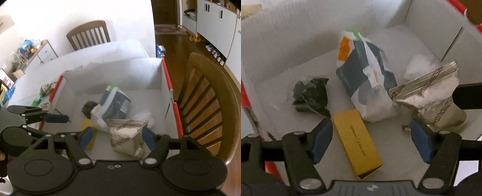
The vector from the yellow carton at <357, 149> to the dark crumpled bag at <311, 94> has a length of 0.086 m.
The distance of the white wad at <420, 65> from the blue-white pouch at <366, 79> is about 0.109 m.
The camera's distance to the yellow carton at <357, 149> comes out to 0.212 m.
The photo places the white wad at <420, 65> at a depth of 0.286 m.
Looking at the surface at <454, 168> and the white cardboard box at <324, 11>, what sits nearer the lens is the surface at <454, 168>.
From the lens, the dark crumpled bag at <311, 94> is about 0.245 m away.
